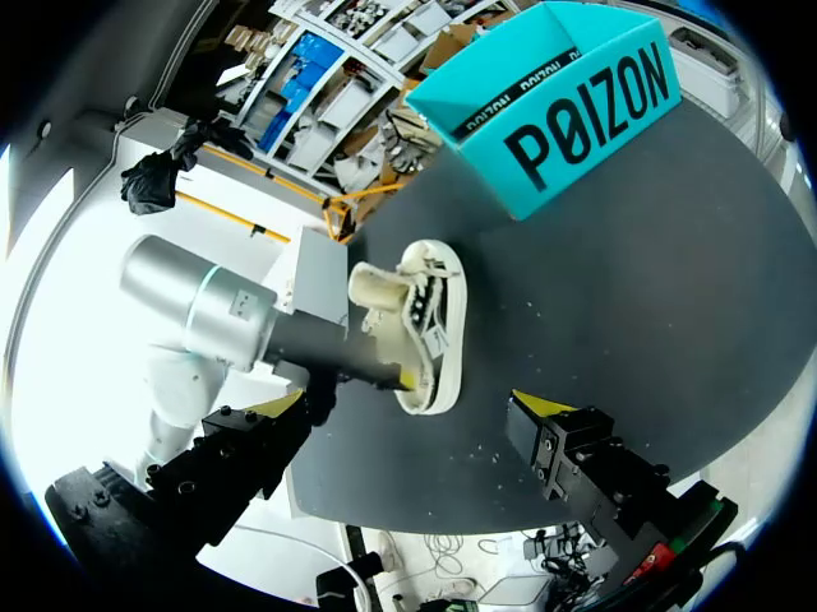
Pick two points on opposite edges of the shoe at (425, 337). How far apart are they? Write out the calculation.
Real size: about 20.6 cm
Opposite edges: (399, 264), (451, 405)
Size in the image = sqrt((451 - 399)^2 + (405 - 264)^2) = 150 px
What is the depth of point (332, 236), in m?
2.238
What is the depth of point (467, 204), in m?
0.431
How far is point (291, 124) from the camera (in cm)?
167.5
